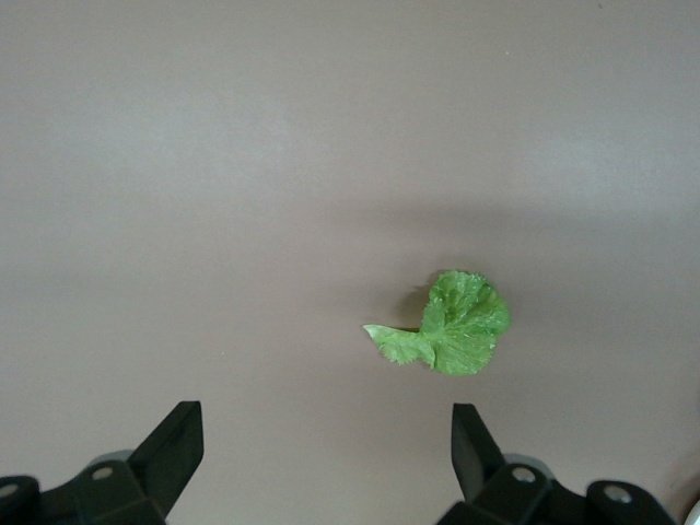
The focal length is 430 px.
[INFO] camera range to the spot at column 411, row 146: 48 cm
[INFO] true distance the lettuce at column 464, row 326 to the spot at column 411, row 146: 22 cm
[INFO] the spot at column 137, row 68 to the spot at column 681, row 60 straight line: 59 cm
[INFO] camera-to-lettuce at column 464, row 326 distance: 51 cm
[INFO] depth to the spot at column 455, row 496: 57 cm
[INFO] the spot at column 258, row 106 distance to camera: 47 cm
